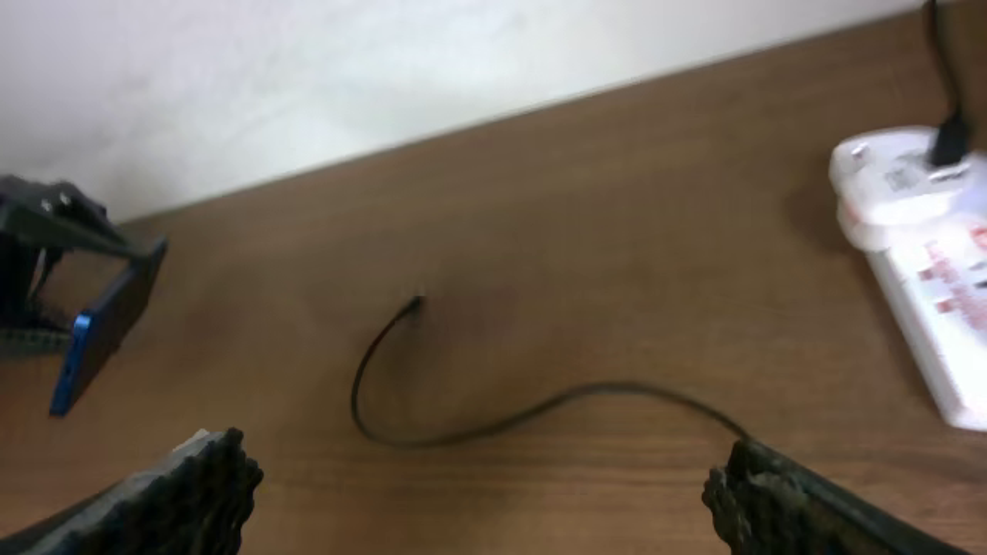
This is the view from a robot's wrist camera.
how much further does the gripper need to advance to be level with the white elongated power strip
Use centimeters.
19.7
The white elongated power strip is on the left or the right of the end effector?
right
